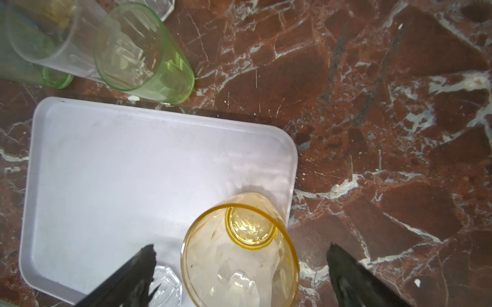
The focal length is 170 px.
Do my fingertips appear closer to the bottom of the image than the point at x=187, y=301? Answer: No.
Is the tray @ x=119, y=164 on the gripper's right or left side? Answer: The side of the gripper that the tray @ x=119, y=164 is on is the left.
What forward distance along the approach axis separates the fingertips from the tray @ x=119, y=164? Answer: The fingertips would draw even with the tray @ x=119, y=164 after a forward move of 14.9 cm.
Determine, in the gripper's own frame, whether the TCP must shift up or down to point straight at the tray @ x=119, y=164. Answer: To aim directly at the tray @ x=119, y=164, the end effector must shift, in its own frame, down.
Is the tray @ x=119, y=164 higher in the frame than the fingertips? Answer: Yes.
